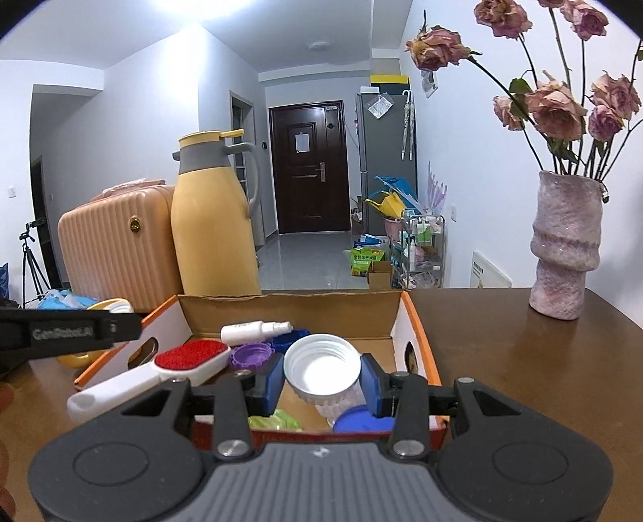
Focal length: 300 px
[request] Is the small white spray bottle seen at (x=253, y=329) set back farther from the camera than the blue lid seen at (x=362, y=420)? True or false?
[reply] True
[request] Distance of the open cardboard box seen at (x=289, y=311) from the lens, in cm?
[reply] 40 cm, roughly.
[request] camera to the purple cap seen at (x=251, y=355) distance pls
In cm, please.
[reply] 34 cm, roughly.
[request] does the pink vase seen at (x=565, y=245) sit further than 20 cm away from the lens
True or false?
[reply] True
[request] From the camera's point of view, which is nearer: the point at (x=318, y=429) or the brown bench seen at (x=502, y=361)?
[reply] That's the point at (x=318, y=429).
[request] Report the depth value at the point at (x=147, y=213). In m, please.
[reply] 0.42 m.
